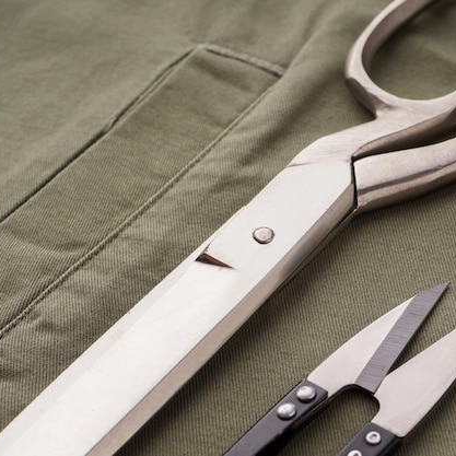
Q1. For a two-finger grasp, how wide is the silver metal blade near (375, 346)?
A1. 0.8 centimetres

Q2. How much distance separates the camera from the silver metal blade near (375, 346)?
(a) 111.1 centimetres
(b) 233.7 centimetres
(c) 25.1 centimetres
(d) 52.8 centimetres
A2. c

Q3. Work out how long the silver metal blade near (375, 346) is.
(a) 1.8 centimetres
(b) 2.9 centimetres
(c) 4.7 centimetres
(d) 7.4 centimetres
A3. b

